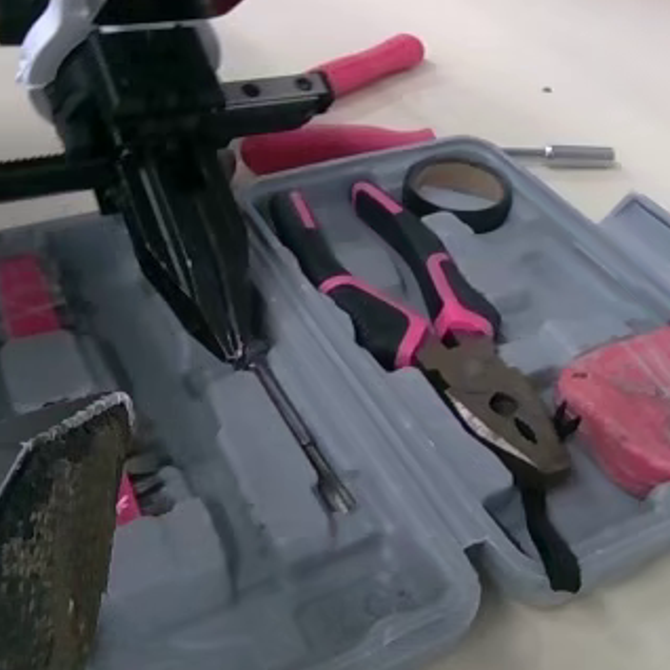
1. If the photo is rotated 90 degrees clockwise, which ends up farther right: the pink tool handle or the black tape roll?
the pink tool handle
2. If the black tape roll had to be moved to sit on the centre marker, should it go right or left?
left
